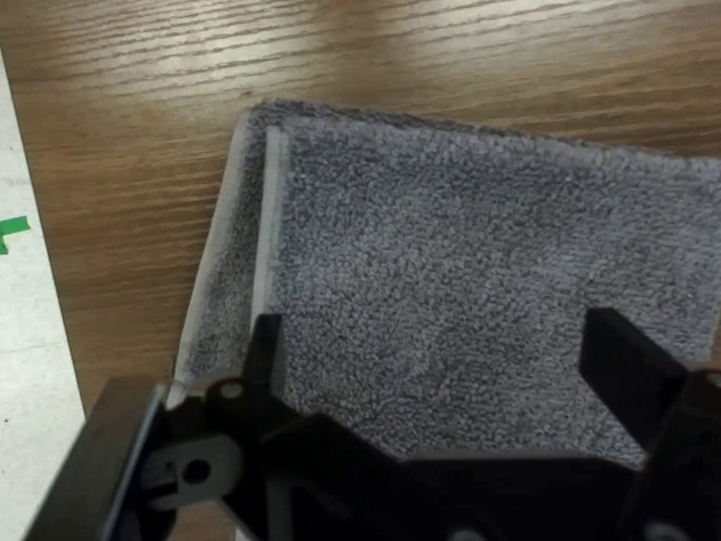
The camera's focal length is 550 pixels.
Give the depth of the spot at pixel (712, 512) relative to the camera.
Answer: 0.074 m
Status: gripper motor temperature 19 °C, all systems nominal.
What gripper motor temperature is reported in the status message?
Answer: The reported gripper motor temperature is 19 °C.
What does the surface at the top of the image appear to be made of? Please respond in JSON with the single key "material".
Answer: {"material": "wood or wood-effect laminate"}
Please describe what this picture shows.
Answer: The picture shows a folded grey towel lying on a brown wood-grain surface, with the dark parts of a gripper in the foreground and a white surface bearing a piece of green tape at the left.
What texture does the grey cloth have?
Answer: A looped, fluffy pile
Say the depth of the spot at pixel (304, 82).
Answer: 0.219 m
